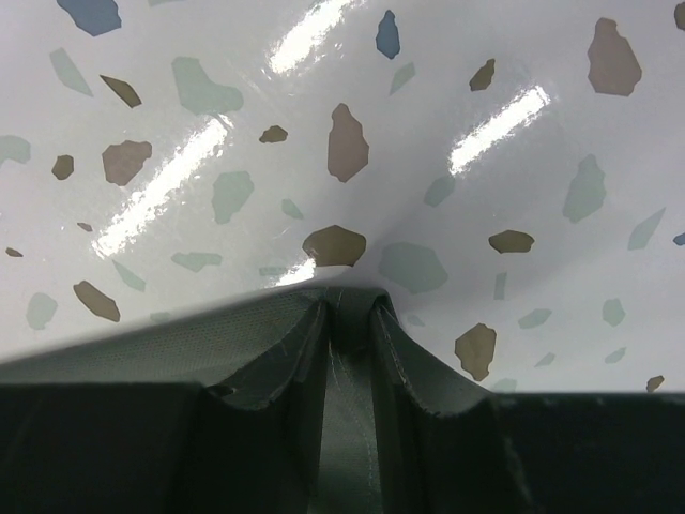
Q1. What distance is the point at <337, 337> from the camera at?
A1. 157 mm

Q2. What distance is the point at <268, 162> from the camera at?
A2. 132 mm

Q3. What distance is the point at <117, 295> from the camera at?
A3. 161 mm

